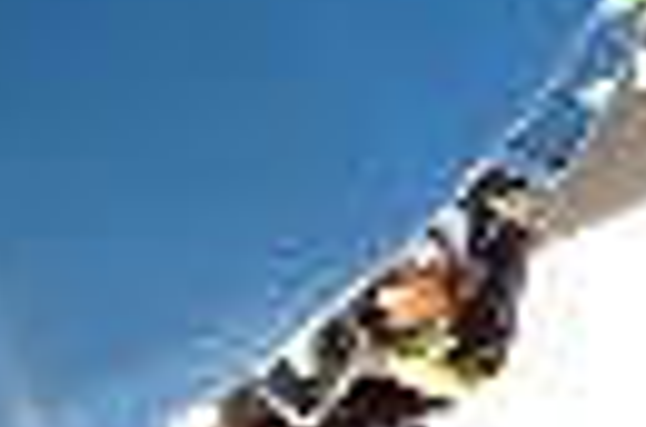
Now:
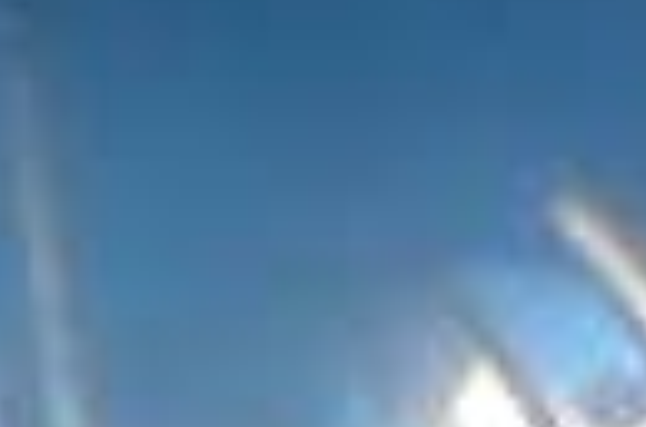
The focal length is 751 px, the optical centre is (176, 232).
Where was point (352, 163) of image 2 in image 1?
[24, 154]
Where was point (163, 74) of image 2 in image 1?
out of view
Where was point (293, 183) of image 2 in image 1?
[1, 167]
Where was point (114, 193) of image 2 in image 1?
out of view
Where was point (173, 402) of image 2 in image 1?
out of view
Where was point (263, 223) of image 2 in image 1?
out of view
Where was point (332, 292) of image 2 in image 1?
[44, 217]
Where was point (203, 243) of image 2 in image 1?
out of view
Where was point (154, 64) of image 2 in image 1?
out of view
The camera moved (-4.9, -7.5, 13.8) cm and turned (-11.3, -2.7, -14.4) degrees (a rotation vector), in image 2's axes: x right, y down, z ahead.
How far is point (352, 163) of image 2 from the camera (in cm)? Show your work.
In image 1: (24, 154)
Lens distortion: small
Without the rotation = (24, 154) rotated by (11.3, 2.7, 14.4) degrees = (98, -31)
Parallax in x = 98 - 352 = -254 px
Pixels from centre = 98 - 176 = -78 px
Depth = (focal length × move right - pixels from centre × move ahead) / parallax = (751 × (-4.9) - (-78) × 13.8) / (-254) = (-3679.9 - (-1076.4)) / (-254) = -2603.5 / (-254) = 10.2 cm
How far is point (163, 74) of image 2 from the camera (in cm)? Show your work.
In image 1: out of view, so can't triangulate
Depth by eye ≈ 8.3 cm
